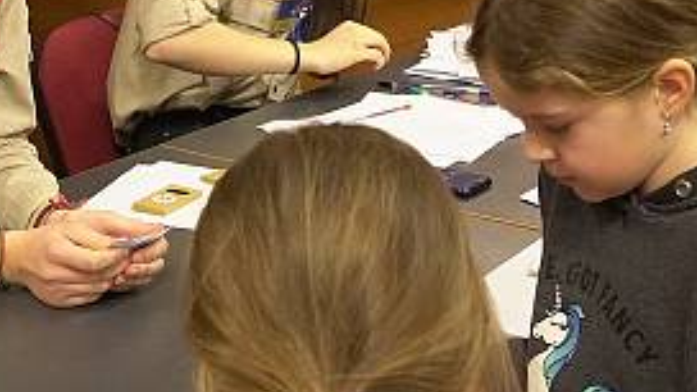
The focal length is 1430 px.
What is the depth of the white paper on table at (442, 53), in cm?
287.9
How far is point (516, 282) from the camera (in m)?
1.755
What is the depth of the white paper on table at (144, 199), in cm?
205.7
